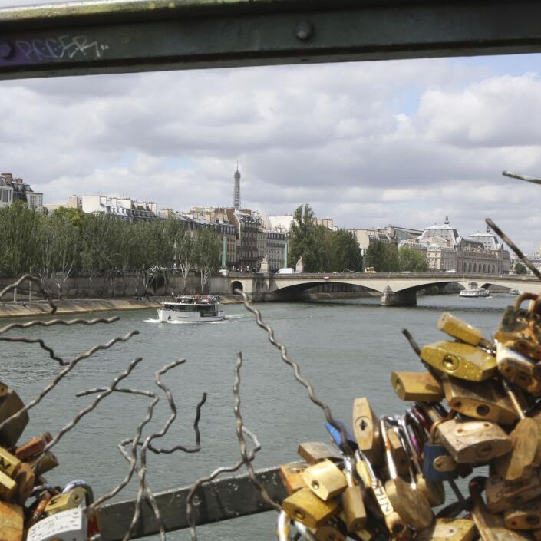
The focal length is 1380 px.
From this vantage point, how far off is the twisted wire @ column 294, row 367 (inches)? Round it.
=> 45in
